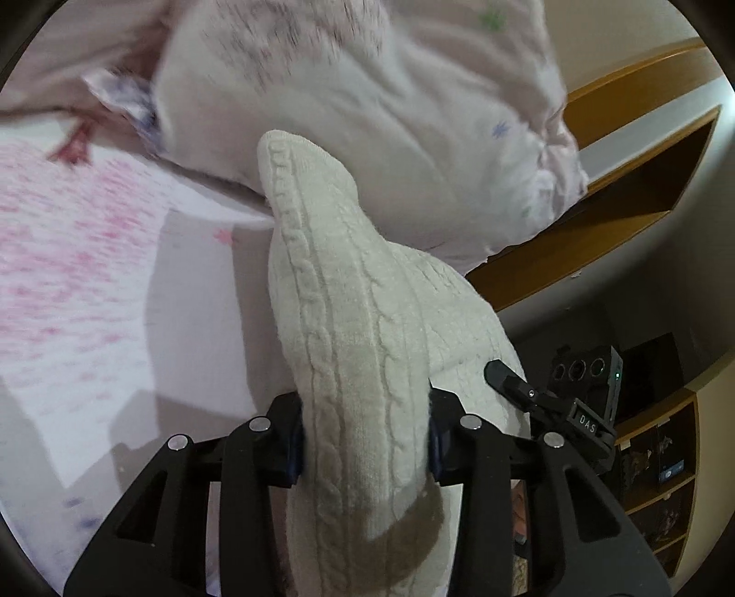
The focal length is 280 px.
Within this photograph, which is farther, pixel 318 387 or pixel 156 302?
pixel 156 302

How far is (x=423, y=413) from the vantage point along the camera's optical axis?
0.083m

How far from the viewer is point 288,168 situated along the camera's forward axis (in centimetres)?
10.8

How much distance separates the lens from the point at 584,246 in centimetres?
132.9

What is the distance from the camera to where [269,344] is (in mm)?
178

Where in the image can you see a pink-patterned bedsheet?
(69, 276)

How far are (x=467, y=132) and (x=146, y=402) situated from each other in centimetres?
29.1

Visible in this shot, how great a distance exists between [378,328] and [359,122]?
159 mm

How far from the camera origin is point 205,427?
119 millimetres

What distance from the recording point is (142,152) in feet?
0.450

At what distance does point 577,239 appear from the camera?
1351mm

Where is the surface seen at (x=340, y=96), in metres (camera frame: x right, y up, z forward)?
(-0.017, 0.134, 0.153)

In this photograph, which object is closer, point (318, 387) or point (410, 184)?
point (318, 387)

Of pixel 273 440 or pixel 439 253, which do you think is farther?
pixel 439 253

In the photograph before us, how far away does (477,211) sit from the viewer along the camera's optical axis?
280 mm

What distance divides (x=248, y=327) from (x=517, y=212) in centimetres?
31.7

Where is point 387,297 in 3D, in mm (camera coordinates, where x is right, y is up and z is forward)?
(7, 0, 91)

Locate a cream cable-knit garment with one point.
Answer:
[349, 322]

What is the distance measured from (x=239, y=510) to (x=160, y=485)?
0.093 ft

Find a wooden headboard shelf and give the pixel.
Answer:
(620, 221)
